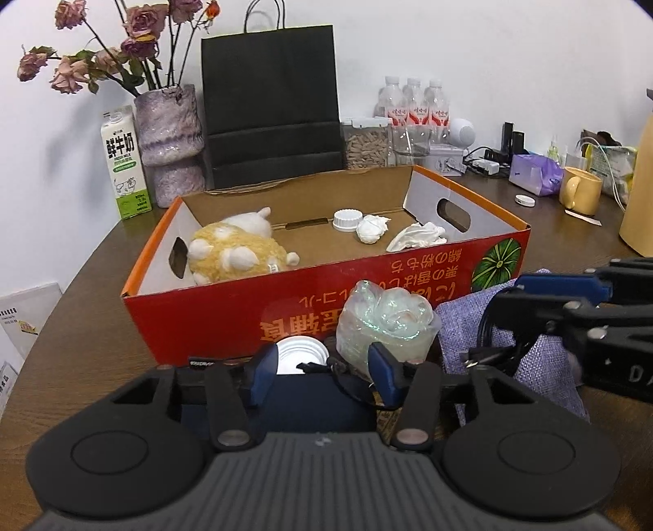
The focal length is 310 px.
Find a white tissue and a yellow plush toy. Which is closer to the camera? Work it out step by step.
White tissue: pixel (372, 227), depth ≈ 36.1 cm
Yellow plush toy: pixel (232, 248), depth ≈ 26.8 cm
Comparison: 26.8 < 36.1
Closer: yellow plush toy
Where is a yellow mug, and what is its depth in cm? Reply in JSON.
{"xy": [574, 188], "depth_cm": 42.7}
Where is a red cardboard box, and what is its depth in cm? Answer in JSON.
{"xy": [182, 320], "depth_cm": 18.7}
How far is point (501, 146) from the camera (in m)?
0.780
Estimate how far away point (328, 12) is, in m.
0.506
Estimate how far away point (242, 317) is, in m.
0.199
